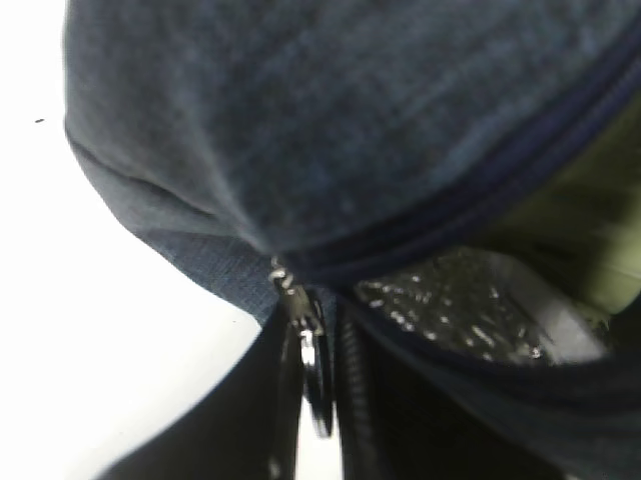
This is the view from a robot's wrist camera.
What's the 3D distance the surface at x=80, y=289 to the surface at x=345, y=314? They're about 185 millimetres apart.
Which is farther from the spot the photo was taken from, the surface at x=80, y=384 or the surface at x=30, y=192? I think the surface at x=30, y=192.
I'd like to know how much farther the surface at x=55, y=140 is than the surface at x=345, y=314 from where the camera is. By about 219 millimetres.
From where this photo was taken, how far away is the surface at x=420, y=458? It's roughly 59 millimetres from the lens.
Estimate the true distance between the surface at x=30, y=192 and the surface at x=420, y=458. My estimate is 301 millimetres.
What distance separates the surface at x=80, y=289 from the camera? Maybe 241 millimetres.
What is the depth value of the surface at x=66, y=336? Around 225 millimetres.
